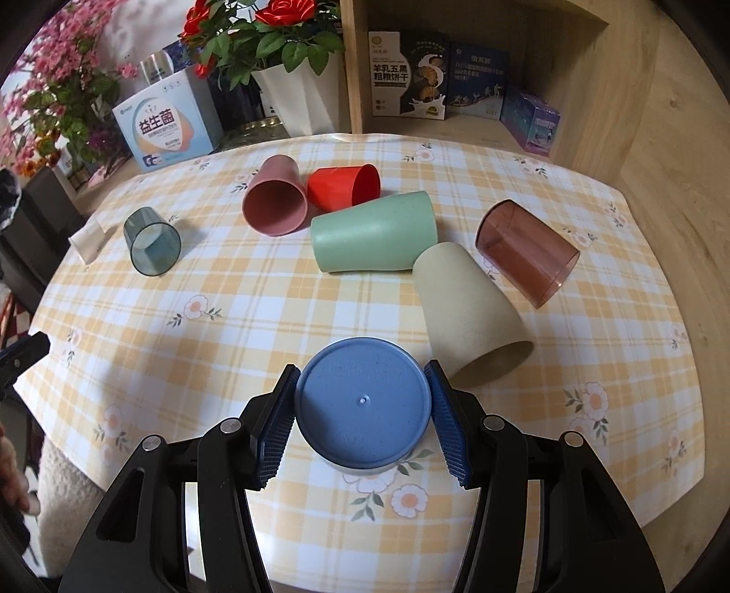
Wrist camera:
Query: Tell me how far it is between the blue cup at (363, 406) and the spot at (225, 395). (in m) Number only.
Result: 0.163
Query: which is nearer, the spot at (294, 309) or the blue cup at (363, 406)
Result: blue cup at (363, 406)
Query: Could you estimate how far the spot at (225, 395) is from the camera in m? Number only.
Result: 0.213
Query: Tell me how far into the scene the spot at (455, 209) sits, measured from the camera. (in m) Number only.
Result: 0.326
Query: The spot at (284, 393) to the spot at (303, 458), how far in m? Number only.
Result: 0.121
